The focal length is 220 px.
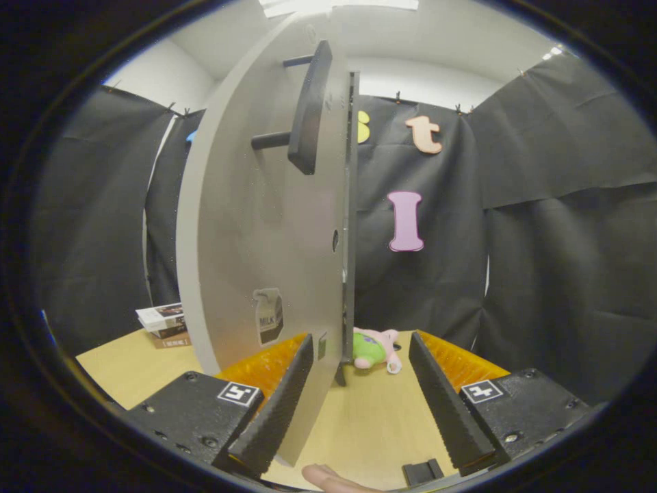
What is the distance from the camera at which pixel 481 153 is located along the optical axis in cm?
92.5

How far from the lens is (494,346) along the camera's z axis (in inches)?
33.10

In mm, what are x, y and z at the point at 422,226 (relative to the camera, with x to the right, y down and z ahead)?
(458, -118, 1028)

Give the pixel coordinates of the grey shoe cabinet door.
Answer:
(259, 226)

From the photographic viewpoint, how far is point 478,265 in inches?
39.46

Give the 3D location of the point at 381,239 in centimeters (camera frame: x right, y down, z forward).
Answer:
(25.0, -3.7, 104.0)

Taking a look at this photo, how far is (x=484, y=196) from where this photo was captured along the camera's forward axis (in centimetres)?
96.8

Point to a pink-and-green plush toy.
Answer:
[375, 348]

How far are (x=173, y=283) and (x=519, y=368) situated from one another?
182.3cm

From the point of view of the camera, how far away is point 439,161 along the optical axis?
999 mm

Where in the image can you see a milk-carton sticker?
(269,315)

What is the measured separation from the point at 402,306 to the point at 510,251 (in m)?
0.64

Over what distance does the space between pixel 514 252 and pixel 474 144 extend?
0.74m

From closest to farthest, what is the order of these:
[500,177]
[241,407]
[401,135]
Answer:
[241,407] < [500,177] < [401,135]

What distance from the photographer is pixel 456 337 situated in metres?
1.05

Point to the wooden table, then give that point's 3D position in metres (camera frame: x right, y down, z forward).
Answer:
(361, 418), at (0.062, 0.464, 0.375)

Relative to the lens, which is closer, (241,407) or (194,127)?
(241,407)

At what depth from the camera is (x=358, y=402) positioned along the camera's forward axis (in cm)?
43.7

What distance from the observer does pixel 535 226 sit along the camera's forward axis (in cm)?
61.4

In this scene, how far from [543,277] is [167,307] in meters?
1.51

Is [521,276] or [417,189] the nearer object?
[521,276]
